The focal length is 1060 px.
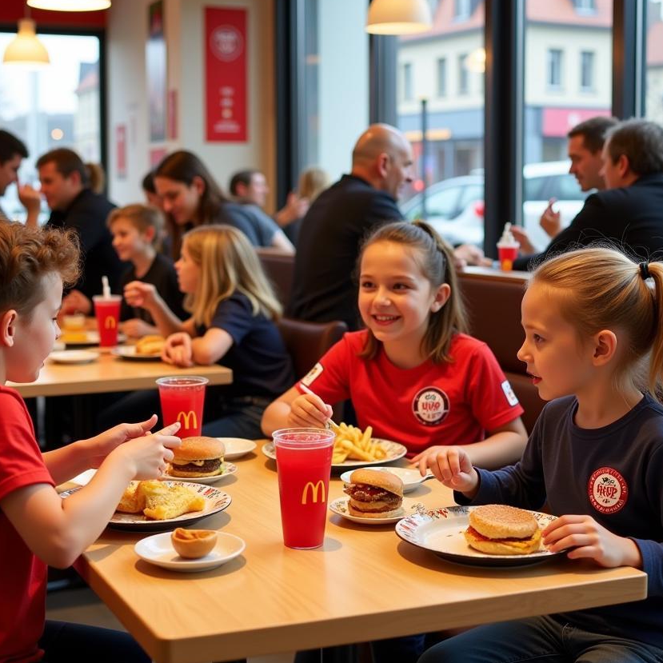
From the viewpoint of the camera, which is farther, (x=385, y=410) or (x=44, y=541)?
(x=385, y=410)

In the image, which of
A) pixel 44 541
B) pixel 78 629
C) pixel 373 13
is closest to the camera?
pixel 44 541

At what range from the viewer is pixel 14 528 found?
1.65 metres

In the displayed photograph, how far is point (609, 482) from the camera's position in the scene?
1.91 meters

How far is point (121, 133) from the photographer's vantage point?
960cm

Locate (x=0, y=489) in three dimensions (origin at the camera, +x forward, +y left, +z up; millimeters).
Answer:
(1559, 488, -232)

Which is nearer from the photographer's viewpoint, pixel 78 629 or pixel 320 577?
pixel 320 577

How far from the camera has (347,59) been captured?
24.3 feet

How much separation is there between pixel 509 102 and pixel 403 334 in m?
3.16

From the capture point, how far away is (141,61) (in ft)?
29.0

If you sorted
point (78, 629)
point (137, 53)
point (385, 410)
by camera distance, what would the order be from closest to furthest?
point (78, 629) → point (385, 410) → point (137, 53)

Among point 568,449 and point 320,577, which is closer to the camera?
point 320,577

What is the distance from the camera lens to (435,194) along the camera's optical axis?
6322 mm

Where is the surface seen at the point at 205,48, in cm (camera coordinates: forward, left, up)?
(777, 93, 209)

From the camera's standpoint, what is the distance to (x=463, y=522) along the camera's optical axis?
72.0 inches

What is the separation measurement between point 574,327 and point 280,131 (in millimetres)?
6280

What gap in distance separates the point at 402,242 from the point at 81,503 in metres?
1.29

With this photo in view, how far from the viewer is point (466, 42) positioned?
5.88m

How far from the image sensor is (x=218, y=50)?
782 cm

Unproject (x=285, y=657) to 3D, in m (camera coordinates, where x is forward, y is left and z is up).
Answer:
(3.32, 0.14, -1.01)

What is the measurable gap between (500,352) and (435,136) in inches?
126

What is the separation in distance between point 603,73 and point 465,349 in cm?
272

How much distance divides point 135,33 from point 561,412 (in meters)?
7.68
